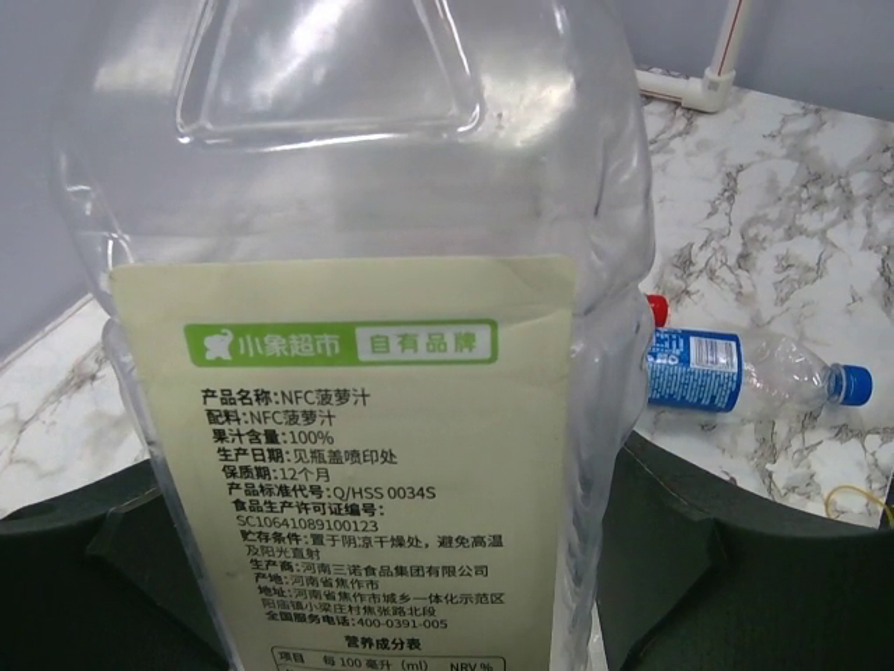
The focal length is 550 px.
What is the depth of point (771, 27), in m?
0.671
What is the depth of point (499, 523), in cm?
6.6
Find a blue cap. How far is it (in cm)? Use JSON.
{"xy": [858, 378], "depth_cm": 39.5}
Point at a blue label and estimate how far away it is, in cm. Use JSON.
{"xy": [693, 364], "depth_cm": 39.9}
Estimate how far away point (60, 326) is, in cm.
55.7
